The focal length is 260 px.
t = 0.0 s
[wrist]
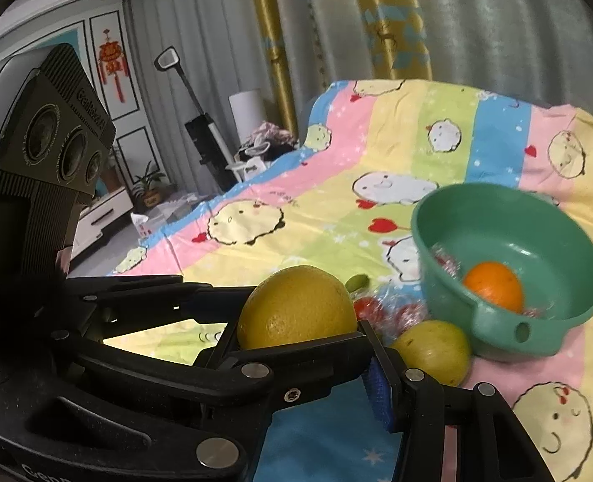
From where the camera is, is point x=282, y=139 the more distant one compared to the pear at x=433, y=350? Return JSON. {"answer": true}
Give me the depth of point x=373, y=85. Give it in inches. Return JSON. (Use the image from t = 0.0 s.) {"answer_in": 22.3}
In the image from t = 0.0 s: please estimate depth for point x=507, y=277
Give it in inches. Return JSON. {"answer_in": 6.2}
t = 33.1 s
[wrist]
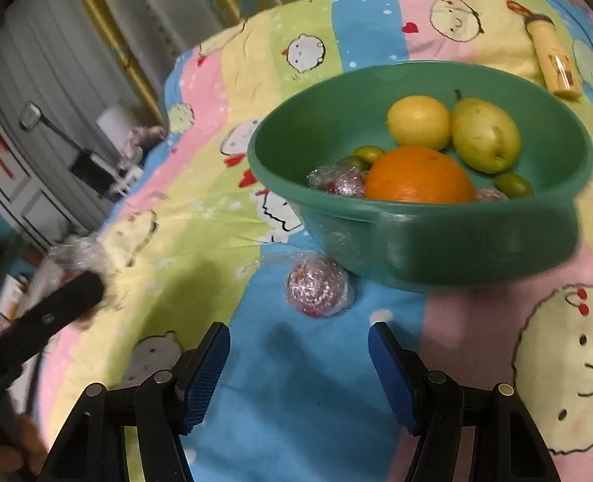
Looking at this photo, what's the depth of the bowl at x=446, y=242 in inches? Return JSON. {"answer_in": 2.4}
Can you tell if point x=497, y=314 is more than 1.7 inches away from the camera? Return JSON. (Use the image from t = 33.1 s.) {"answer": true}
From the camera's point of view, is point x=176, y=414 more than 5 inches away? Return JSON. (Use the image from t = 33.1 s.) {"answer": false}
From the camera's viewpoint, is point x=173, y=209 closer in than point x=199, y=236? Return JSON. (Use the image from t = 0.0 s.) {"answer": false}
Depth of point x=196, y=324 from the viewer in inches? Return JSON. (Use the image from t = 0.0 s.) {"answer_in": 10.1}
